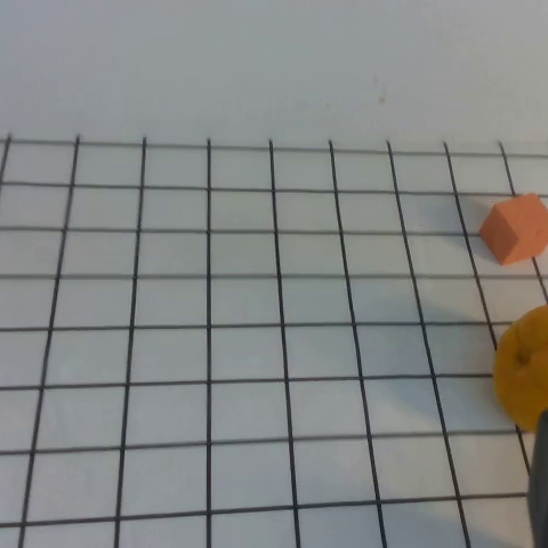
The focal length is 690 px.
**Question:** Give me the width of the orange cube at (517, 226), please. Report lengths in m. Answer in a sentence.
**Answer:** The orange cube at (517, 226) measures 0.054 m across.

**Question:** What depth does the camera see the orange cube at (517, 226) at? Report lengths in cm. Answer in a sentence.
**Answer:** In this image, the depth of the orange cube at (517, 226) is roughly 52.6 cm.

